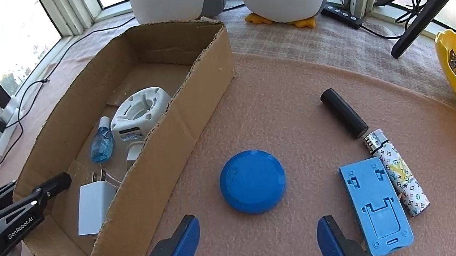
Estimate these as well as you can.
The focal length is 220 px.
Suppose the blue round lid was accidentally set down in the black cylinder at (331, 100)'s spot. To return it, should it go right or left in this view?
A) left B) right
A) left
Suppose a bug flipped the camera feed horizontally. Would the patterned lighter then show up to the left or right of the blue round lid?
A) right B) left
B) left
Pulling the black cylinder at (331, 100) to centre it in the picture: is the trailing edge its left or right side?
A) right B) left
A) right
